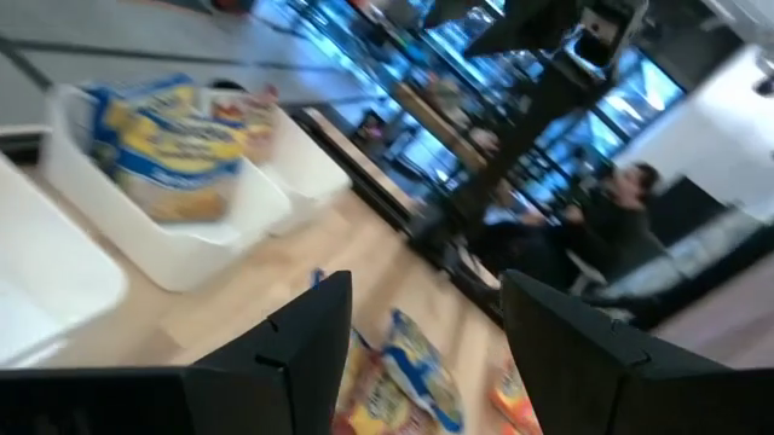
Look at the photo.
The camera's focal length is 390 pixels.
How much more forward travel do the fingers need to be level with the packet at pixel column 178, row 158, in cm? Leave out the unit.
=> 27.3
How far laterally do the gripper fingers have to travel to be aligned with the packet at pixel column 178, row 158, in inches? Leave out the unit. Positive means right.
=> -8.4
